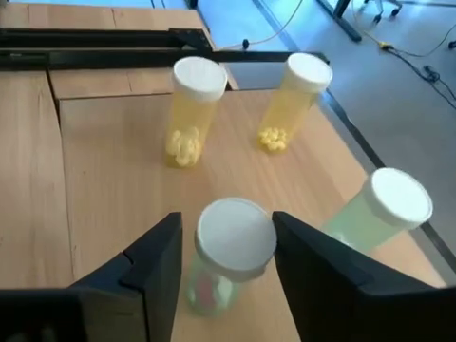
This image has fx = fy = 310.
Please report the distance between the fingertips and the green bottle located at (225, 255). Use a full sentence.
From the end effector fingertips to the green bottle located at (225, 255) it is 1.9 centimetres.

